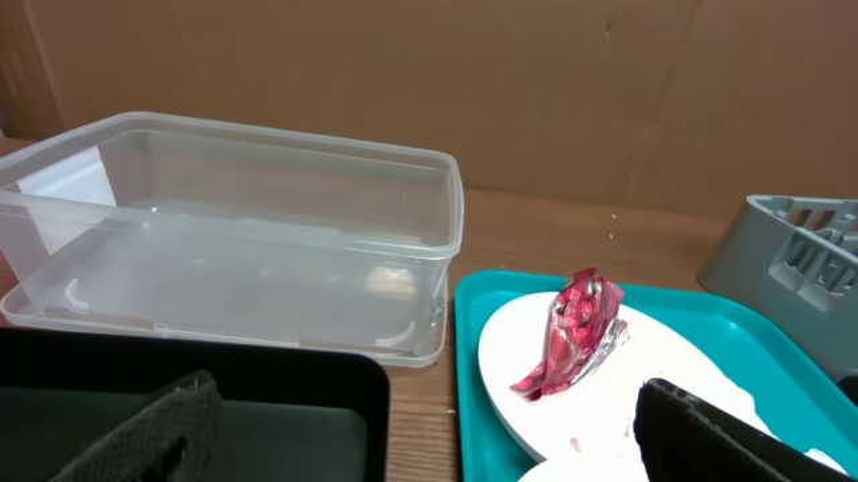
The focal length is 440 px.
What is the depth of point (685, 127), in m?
0.588
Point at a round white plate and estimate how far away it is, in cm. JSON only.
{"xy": [512, 360], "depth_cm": 32.5}
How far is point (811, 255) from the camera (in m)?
0.379
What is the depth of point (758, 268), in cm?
42.1
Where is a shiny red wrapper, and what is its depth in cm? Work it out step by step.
Location: (575, 336)
Edges: (548, 326), (605, 355)
Span in the image = sqrt((605 - 548)**2 + (355 - 326)**2) = 64 px
True span ~ 4.7 cm
Depth = focal length * true span / span in the image = 440 * 4.7 / 64 = 32.3 cm
